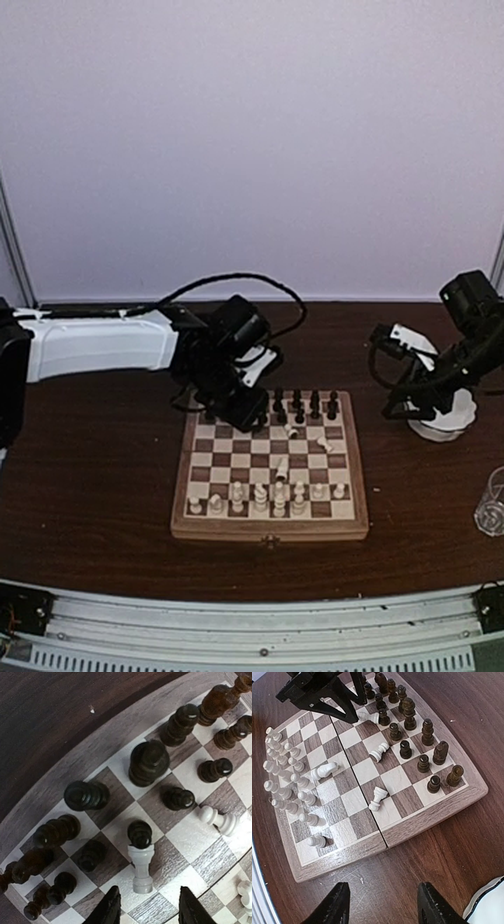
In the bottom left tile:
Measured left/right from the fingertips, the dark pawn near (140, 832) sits 0.006 metres to the left.
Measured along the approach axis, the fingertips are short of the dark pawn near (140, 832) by 0.014 metres.
